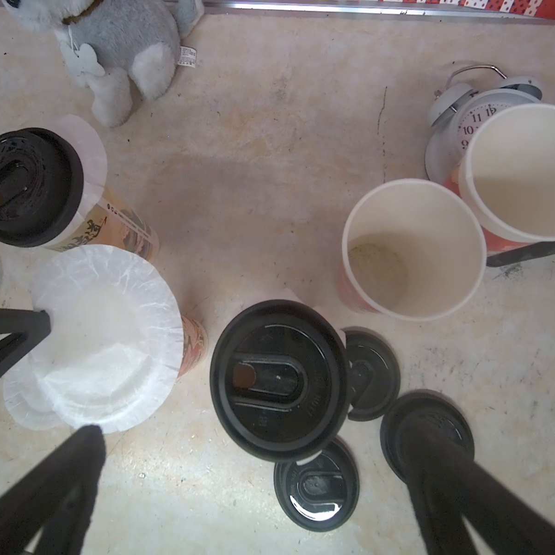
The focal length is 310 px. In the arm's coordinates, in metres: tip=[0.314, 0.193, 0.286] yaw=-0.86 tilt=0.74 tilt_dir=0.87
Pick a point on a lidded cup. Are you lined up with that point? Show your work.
Lidded cup: pixel (278, 380)
Going straight down, the gripper lands at: (273, 409)
Error right in the image ≈ 0.004 m
Error up in the image ≈ 0.015 m
Image right, in the arm's axes = (cos(yaw), sin(yaw)) = (cos(-0.86), sin(-0.86)) = (0.652, -0.758)
Image up, in the arm's axes = (-sin(yaw), cos(yaw)) = (0.758, 0.652)
Move = error right × image right + error up × image up = 0.004 × (0.652, -0.758) + 0.015 × (0.758, 0.652) = (0.014, 0.007) m
Goal = tip + move = (0.314, 0.193) + (0.014, 0.007) = (0.328, 0.200) m
Length of the move = √(0.014² + 0.007²) = 0.016 m
Lined up (within 0.02 m)? 0.016 < 0.02, so yes
